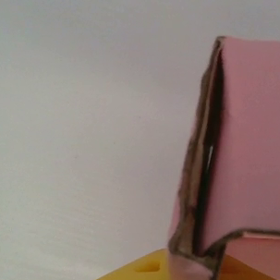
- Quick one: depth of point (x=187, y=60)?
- 11.6 inches
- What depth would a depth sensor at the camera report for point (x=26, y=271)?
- 10.2 inches
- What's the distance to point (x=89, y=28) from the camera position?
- 11.3 inches
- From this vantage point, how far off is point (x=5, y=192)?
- 10.4 inches
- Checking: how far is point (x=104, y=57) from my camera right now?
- 11.2 inches
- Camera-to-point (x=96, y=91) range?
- 11.1 inches
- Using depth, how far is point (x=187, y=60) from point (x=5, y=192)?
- 6.6 inches
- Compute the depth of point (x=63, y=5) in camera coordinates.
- 11.2 inches
